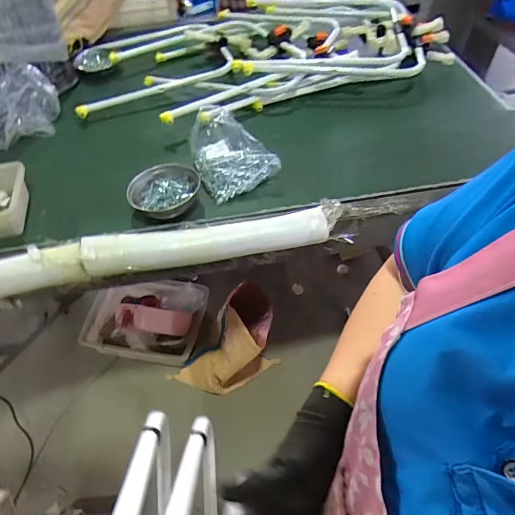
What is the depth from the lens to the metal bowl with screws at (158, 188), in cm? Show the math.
Edges: (126, 191), (199, 191)
Physical size across the view ≈ 15.2 cm
Apparent size = 199 - 126 = 73 px
Focal length ≈ 390 px
Distance from the camera = focal length * physical size / apparent size = 390 * 15.2 / 73 = 81.2 cm
